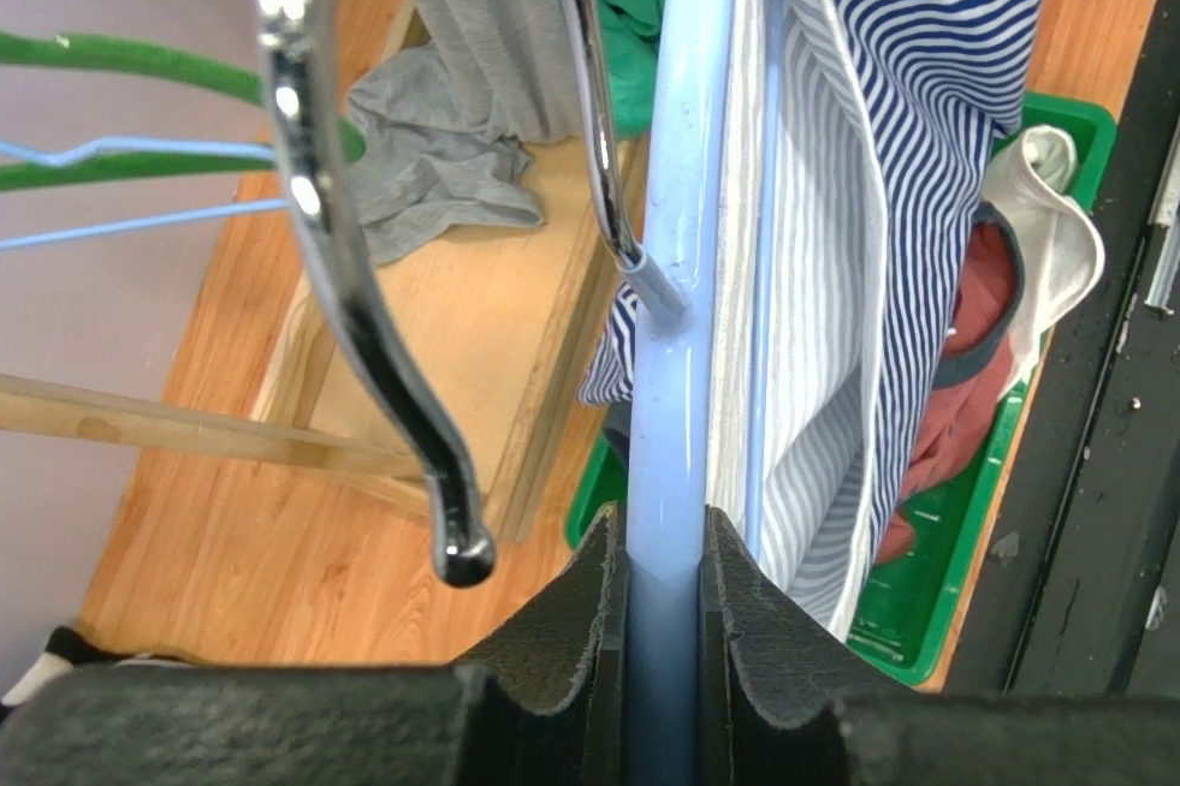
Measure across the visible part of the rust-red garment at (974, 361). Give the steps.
Real size ≈ 15.3 cm
Edges: (941, 482), (1011, 230)
Size in pixels = √((1011 − 941)² + (482 − 230)²) = 262 px
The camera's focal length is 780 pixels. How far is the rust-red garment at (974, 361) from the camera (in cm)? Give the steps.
Distance from the camera = focal length × real size / size in pixels = 780 × 15.3 / 262 = 45.5 cm
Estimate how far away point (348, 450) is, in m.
0.526
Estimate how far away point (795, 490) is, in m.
0.219
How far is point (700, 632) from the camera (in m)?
0.111
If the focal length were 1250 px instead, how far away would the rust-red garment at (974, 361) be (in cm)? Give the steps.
Distance from the camera = focal length × real size / size in pixels = 1250 × 15.3 / 262 = 73.0 cm
